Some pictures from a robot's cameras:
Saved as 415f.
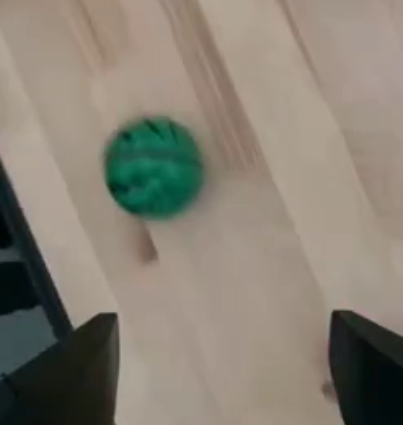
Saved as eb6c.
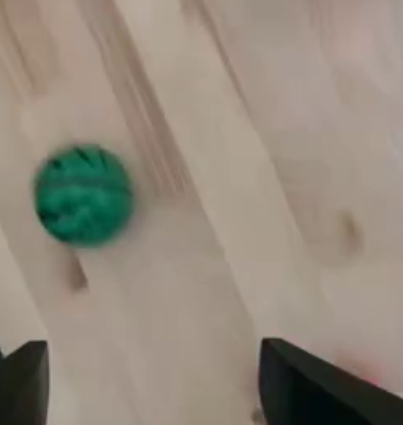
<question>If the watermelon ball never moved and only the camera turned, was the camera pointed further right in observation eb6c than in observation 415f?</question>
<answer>yes</answer>
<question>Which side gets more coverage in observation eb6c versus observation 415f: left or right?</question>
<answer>right</answer>
